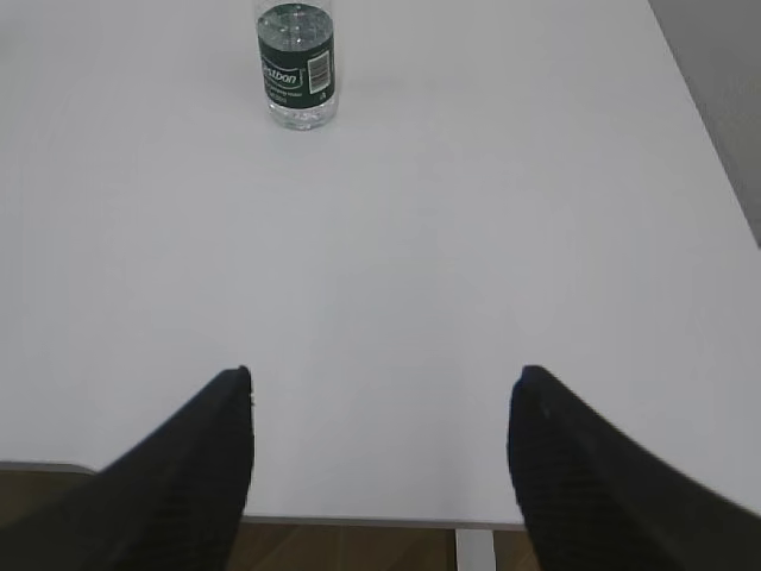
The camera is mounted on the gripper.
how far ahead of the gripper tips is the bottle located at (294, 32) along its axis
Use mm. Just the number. 354
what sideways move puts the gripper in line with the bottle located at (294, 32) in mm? left 53
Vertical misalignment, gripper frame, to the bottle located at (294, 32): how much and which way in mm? up 50
